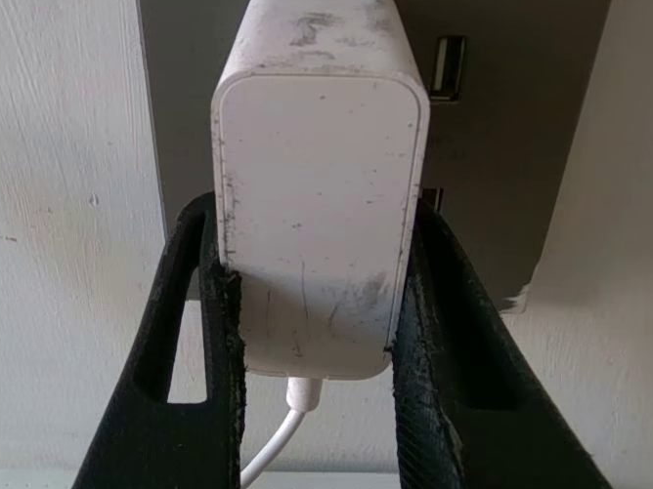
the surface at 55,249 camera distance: 17.3 cm.
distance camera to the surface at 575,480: 7.4 cm.
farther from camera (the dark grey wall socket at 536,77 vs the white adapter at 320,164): The dark grey wall socket.
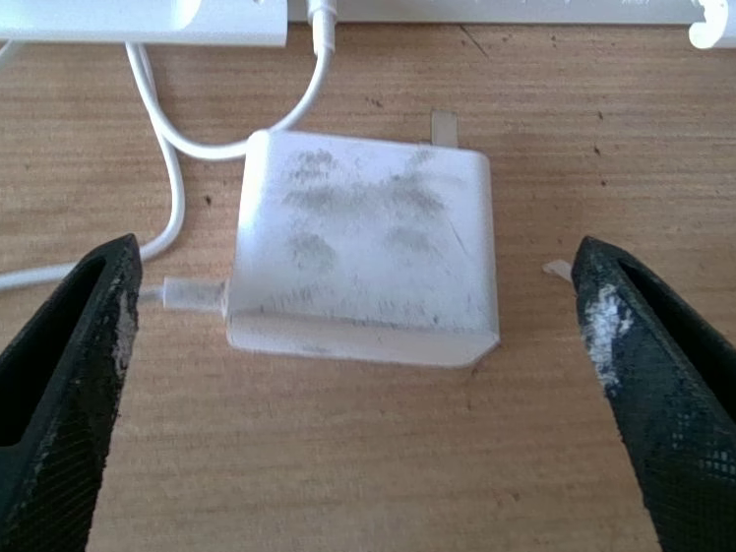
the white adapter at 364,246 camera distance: 13.6 cm.
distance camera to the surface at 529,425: 15.8 cm.
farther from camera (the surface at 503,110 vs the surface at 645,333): The surface at 503,110.
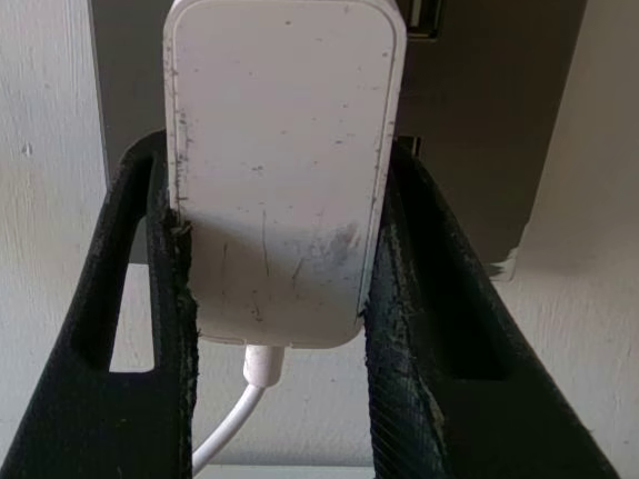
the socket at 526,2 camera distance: 13.6 cm.
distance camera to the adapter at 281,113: 9.9 cm.
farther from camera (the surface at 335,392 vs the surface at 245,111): The surface at 335,392.
